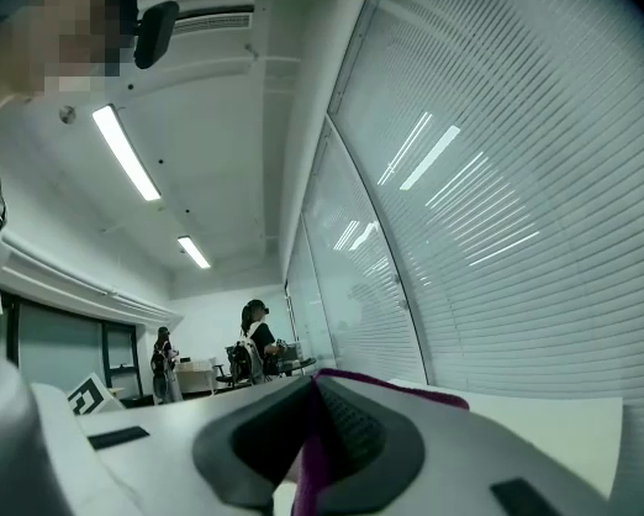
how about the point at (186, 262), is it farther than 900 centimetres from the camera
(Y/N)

N

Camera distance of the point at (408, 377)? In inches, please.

26.0 inches or so.

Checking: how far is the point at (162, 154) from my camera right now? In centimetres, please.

The depth is 190.0 centimetres.

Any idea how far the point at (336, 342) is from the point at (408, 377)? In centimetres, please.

About 92.0 centimetres, straight-line.

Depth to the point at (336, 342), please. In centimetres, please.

151.4 centimetres.

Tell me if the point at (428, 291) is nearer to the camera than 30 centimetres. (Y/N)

N

